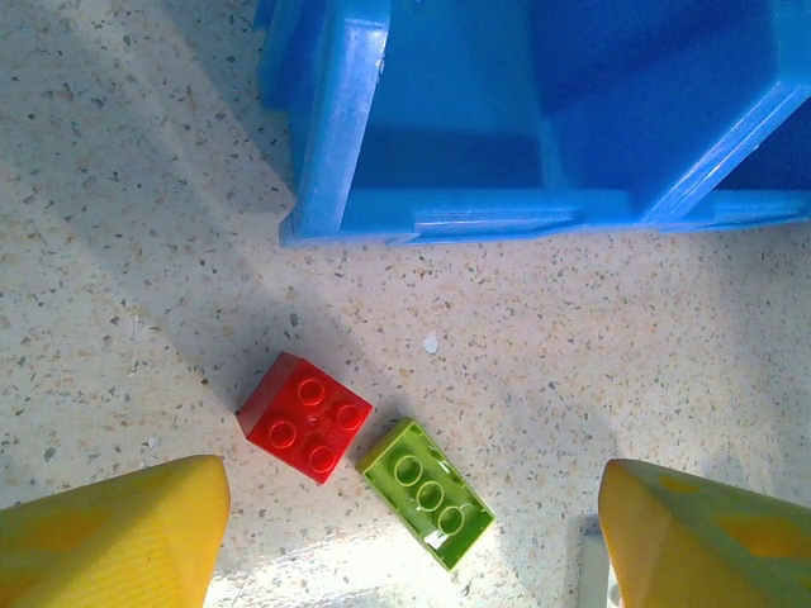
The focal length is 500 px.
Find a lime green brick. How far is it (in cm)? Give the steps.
Location: (403, 468)
Endpoints: (401, 516), (456, 469)
Apparent span = sqrt((456 - 401)^2 + (516 - 469)^2) = 72 px
Physical span ≈ 3.1 cm
Distance = focal length * physical span / apparent span = 500 * 3.1 / 72 = 21.5 cm
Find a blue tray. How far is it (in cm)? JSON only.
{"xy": [451, 120], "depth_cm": 22.9}
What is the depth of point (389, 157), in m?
0.217
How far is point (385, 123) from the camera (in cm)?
21.6
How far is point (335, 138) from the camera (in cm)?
12.0
